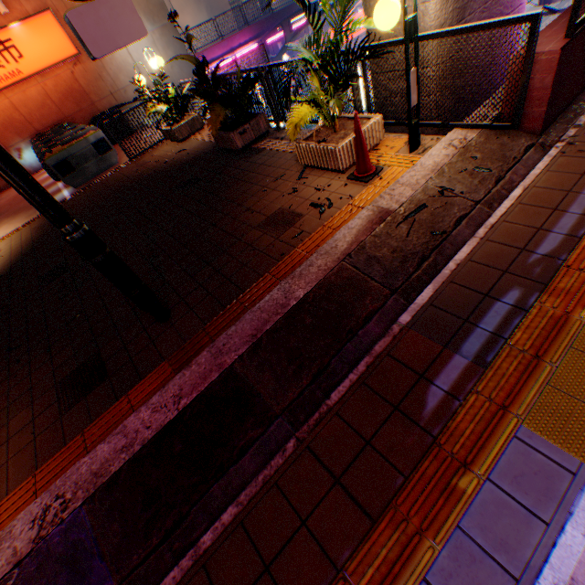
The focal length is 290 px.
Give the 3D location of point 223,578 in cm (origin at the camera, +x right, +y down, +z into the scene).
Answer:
(-46, 192, 196)

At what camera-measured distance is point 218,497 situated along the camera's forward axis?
89.6 inches

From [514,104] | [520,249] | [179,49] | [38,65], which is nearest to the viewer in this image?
[520,249]

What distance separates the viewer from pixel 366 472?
6.88ft

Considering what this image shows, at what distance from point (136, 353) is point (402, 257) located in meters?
3.24

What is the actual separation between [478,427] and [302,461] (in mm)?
1304

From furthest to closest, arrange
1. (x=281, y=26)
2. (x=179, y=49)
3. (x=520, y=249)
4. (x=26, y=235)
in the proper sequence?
1. (x=281, y=26)
2. (x=179, y=49)
3. (x=26, y=235)
4. (x=520, y=249)

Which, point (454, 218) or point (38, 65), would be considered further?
point (38, 65)

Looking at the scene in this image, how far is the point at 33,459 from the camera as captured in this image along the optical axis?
9.55ft

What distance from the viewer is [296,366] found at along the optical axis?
2.72m

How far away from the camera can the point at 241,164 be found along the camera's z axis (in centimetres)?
636

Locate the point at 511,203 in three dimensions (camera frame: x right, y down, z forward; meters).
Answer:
(2.50, -1.02, 3.34)

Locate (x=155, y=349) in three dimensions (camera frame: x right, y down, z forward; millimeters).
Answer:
(-1580, 661, 3383)

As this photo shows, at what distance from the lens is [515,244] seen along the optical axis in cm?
296

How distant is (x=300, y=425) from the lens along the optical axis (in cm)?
247

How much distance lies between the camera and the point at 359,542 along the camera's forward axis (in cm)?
186

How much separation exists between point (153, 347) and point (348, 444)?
2.43 m

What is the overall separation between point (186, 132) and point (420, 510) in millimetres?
10505

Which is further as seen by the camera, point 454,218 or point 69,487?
point 454,218

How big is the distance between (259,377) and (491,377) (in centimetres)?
189

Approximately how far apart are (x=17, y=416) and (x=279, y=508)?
3.35m

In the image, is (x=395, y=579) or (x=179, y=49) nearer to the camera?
(x=395, y=579)

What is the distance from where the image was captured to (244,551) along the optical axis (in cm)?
202
